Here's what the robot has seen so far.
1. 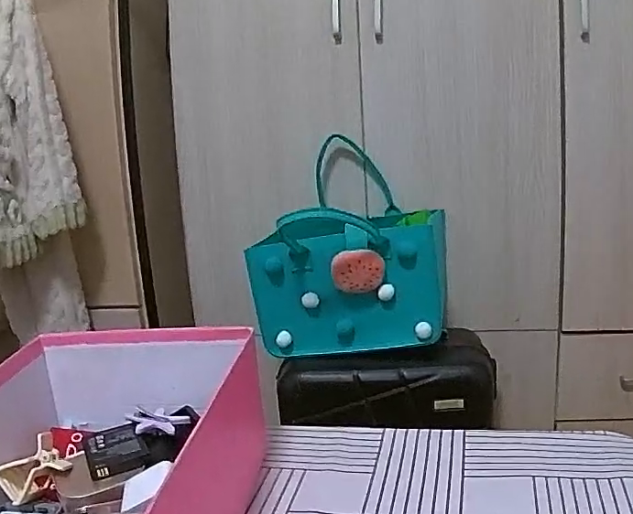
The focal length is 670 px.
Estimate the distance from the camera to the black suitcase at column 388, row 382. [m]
Roughly 1.08 m.
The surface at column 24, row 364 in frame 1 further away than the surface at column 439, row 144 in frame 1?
no
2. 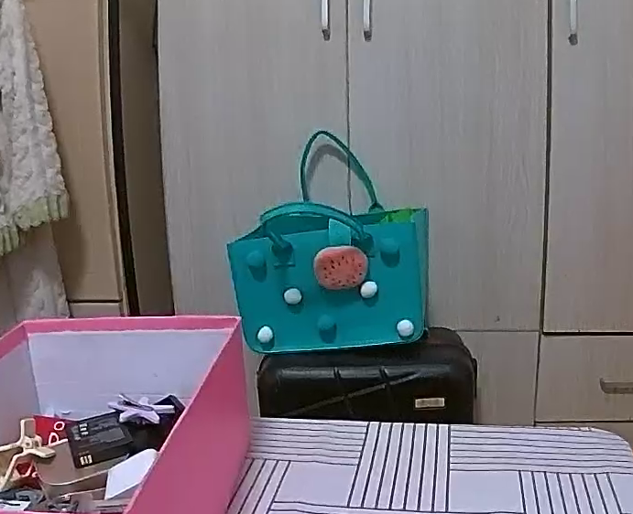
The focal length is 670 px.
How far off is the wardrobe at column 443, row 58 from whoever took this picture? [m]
It's roughly 1.18 m from the lens.
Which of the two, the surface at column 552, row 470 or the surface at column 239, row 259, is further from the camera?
The surface at column 239, row 259 is deeper.
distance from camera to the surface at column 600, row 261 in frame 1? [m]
I'd say 1.20 m.
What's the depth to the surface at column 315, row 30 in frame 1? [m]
It's 1.20 m away.
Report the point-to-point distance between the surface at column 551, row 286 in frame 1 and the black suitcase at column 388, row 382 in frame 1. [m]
Roughly 0.39 m.
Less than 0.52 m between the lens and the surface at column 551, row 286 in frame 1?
no
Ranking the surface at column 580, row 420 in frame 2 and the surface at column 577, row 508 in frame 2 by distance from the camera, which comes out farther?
The farther one is the surface at column 580, row 420 in frame 2.
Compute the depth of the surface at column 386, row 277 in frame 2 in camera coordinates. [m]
1.10 m, roughly.
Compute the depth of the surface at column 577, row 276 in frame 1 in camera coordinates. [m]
Roughly 1.21 m from the viewpoint.
